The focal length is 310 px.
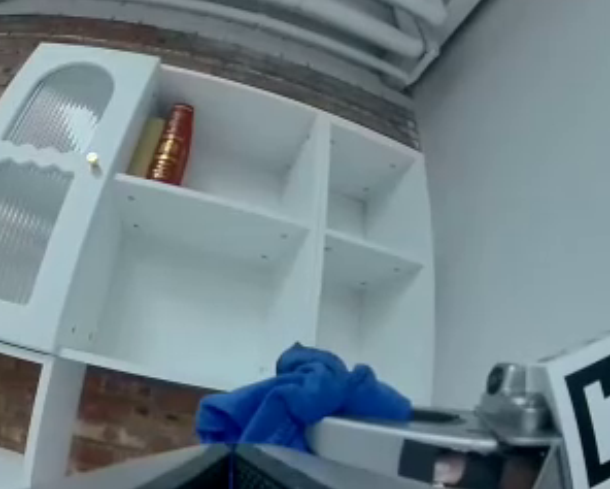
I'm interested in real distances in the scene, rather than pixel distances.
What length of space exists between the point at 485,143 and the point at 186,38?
1.209 meters

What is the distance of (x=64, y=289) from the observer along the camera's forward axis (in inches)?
14.69

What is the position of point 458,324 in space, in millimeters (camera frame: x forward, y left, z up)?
(1001, -517, -251)

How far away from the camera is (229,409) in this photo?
0.162 m

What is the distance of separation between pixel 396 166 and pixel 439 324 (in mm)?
565

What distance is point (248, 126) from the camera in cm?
78.7

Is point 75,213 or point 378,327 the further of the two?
point 378,327

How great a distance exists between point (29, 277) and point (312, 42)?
1.298m

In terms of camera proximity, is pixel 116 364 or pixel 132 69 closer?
pixel 116 364

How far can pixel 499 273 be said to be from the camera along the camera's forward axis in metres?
0.928

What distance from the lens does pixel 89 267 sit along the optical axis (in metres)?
0.462

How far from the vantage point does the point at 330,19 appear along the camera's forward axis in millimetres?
1078

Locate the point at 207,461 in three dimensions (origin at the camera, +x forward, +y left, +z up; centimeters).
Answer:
(8.3, 2.9, -7.1)

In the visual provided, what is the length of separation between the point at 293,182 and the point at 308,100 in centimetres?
60.0

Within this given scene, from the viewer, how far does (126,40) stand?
1017mm

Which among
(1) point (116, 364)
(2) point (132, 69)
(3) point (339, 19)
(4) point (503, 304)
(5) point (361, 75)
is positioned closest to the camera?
(1) point (116, 364)

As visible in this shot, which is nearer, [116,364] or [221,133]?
[116,364]

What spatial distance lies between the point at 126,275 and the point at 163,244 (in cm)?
12.1

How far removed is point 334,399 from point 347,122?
2.429 feet

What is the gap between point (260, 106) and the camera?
736 millimetres

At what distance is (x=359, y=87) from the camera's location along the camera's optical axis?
142.1 cm

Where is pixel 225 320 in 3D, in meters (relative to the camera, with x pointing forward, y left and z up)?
(0.718, 0.189, -0.184)

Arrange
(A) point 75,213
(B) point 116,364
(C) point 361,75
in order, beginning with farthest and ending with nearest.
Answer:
(C) point 361,75 → (A) point 75,213 → (B) point 116,364
